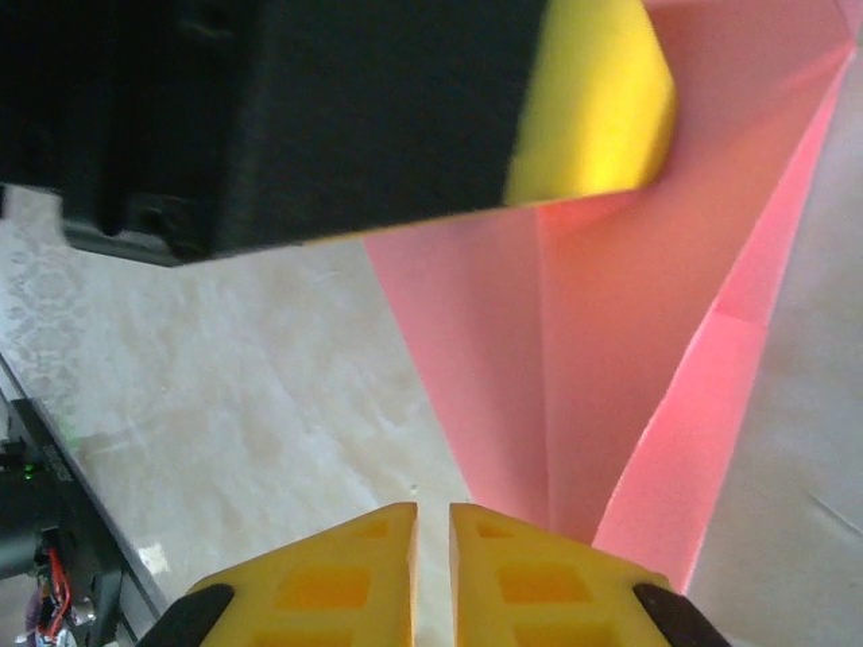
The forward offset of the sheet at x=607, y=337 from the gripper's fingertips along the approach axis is 1.9 cm.
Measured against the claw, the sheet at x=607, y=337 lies right.
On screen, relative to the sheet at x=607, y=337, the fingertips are lower.
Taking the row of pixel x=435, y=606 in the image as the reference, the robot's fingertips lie above it.
